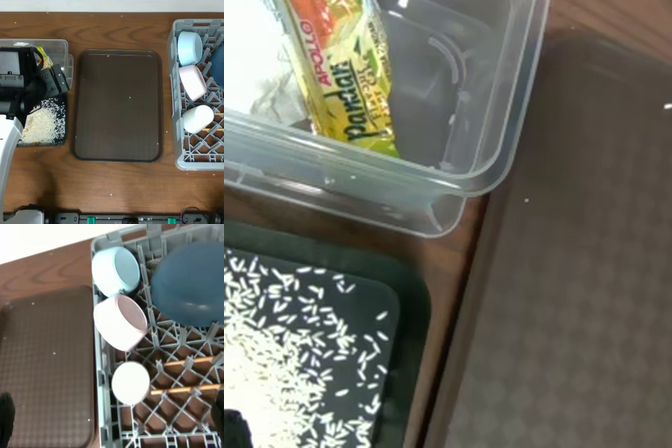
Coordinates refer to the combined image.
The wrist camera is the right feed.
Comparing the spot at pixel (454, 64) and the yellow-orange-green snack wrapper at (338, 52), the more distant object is the spot at pixel (454, 64).
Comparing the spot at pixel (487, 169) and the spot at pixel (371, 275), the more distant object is the spot at pixel (371, 275).
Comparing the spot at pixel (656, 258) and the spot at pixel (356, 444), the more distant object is the spot at pixel (656, 258).
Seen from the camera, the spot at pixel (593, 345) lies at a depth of 12.6 inches.
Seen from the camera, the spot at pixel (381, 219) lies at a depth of 11.9 inches.
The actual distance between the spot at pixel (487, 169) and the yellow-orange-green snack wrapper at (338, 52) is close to 4.7 inches.
